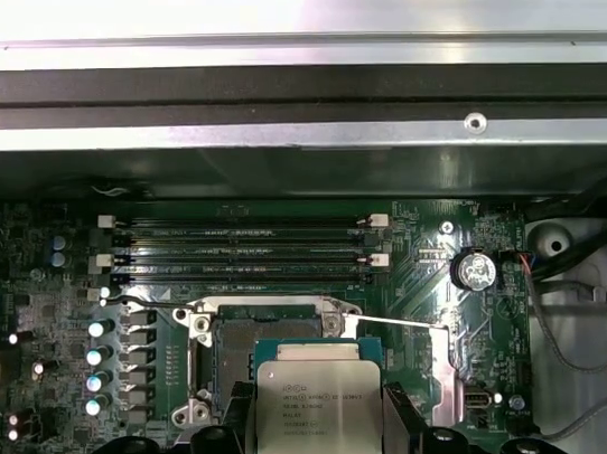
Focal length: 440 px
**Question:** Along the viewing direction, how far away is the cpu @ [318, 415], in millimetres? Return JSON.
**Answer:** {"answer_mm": 147}

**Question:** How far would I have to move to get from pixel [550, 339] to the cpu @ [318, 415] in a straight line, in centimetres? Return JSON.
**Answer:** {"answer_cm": 17.1}

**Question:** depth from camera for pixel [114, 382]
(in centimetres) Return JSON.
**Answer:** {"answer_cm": 23.8}

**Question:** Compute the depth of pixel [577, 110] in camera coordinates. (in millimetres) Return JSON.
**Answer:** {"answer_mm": 99}

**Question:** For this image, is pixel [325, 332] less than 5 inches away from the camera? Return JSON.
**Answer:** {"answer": false}

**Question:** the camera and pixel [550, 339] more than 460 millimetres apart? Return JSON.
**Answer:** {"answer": false}

